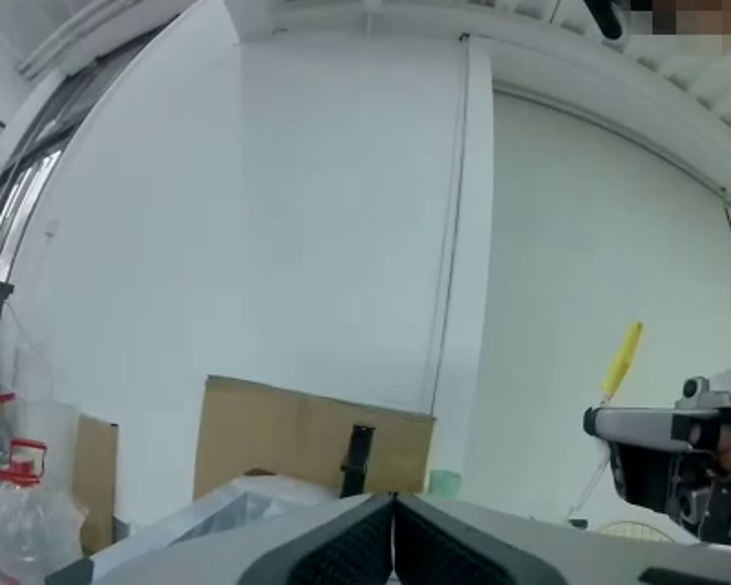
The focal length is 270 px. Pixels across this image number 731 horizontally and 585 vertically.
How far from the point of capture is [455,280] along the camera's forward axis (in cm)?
71.5

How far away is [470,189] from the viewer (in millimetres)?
804

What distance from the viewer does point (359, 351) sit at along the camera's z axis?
700mm

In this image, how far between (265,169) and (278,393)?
2.419ft

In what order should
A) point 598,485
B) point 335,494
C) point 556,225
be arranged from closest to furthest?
point 335,494, point 598,485, point 556,225

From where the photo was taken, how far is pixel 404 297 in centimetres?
73.7

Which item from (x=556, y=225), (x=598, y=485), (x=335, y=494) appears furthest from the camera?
(x=556, y=225)

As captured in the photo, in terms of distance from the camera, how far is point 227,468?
59.2cm

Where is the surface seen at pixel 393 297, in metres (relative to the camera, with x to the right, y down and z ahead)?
(0.075, 0.011, 0.740)

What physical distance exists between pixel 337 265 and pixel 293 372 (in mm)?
314

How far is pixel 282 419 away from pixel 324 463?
0.153 metres

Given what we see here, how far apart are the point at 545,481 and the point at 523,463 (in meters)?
0.118

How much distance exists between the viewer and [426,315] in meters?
0.716

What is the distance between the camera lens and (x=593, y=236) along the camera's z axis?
948mm

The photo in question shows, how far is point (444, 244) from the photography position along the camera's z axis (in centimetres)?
77.7

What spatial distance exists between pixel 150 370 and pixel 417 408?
0.820m

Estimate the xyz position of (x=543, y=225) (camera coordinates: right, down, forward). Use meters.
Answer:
(0.683, -0.287, 0.972)

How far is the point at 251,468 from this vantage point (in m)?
0.585

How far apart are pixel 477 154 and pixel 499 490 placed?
1111 millimetres

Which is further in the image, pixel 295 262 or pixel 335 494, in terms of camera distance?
pixel 295 262

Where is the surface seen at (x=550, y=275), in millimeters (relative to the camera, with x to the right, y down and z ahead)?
(677, -89, 907)

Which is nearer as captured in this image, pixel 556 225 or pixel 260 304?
pixel 260 304

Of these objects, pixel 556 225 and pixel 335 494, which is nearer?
pixel 335 494
